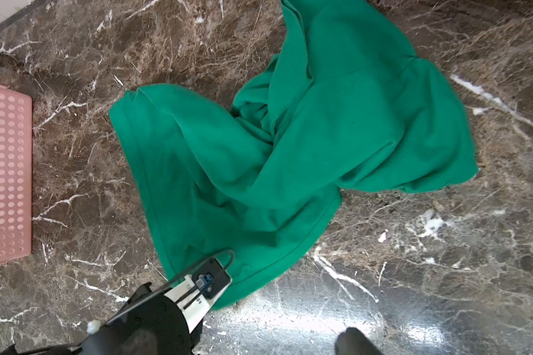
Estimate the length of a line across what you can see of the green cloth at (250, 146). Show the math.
True size ≈ 37.2 cm
Edges: (143, 203), (418, 58)
Size in the image = √((418 - 143)² + (203 - 58)²) = 311 px
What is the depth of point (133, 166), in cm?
38.3
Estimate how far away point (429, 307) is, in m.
0.270
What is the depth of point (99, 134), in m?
0.453
